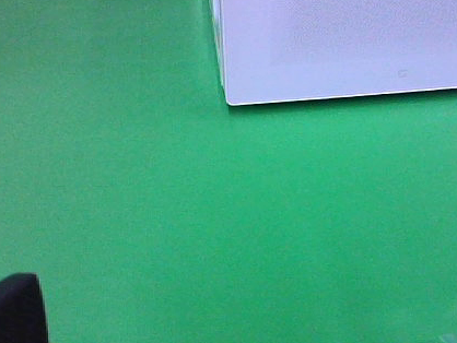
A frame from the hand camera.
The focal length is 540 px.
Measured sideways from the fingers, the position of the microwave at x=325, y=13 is 0.057 m to the right.
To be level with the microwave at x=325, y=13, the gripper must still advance 0.388 m.
